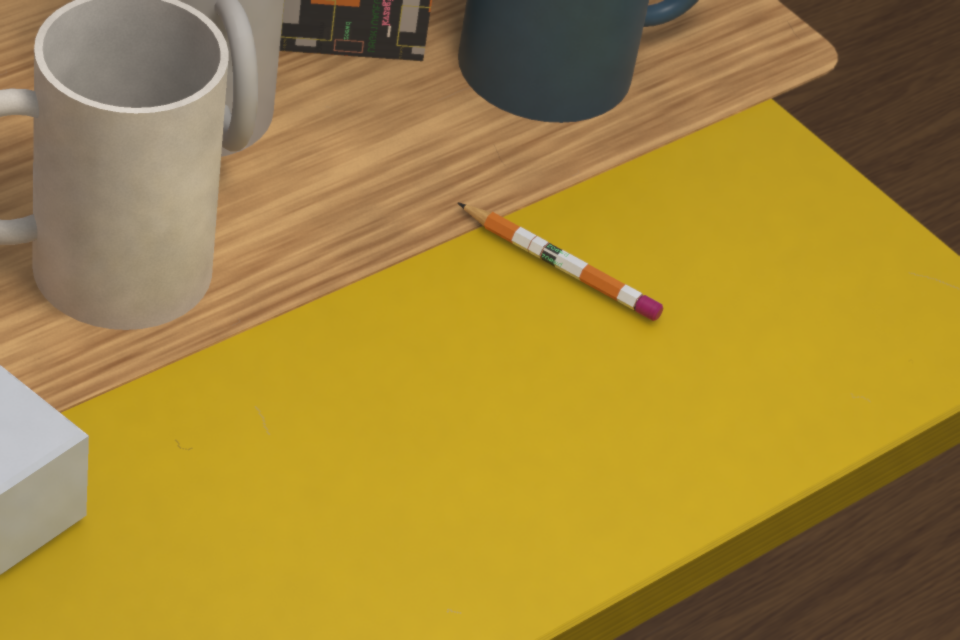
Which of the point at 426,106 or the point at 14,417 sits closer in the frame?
the point at 14,417

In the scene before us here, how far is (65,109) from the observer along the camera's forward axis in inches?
37.29

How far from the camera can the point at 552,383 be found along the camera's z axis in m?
1.029

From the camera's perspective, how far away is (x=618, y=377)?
103.6 cm

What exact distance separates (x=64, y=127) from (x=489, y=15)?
0.237 m

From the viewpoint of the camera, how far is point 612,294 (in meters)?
1.062

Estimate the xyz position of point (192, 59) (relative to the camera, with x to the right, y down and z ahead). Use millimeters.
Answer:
(-112, -101, 1000)

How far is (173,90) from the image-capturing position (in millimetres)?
1016

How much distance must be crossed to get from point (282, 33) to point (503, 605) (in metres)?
0.322

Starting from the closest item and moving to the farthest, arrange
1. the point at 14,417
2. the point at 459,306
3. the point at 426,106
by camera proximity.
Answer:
1. the point at 14,417
2. the point at 459,306
3. the point at 426,106

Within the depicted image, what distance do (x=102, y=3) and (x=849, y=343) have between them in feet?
1.100

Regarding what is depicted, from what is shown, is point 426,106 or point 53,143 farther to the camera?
point 426,106

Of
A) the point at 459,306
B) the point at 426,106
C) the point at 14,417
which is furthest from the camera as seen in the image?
the point at 426,106

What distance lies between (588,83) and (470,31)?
0.058m

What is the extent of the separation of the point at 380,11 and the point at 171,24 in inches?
6.47

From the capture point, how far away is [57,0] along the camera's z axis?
1159 mm

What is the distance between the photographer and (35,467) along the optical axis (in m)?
0.900

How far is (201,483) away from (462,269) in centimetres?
16.3

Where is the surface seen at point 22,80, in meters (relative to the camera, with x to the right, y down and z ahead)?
(-0.198, -0.104, 1.117)

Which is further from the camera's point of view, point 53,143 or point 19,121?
point 19,121

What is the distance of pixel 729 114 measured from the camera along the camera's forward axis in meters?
1.162

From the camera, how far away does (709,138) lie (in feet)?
3.774

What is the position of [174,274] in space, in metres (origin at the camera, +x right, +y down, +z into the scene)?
(-0.119, -0.018, 1.006)
